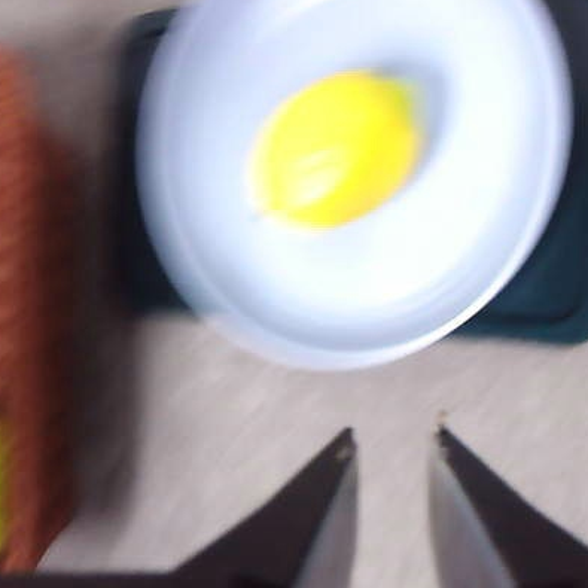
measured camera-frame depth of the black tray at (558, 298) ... 278 mm
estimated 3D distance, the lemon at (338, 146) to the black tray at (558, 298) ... 108 mm
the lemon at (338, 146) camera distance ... 255 mm
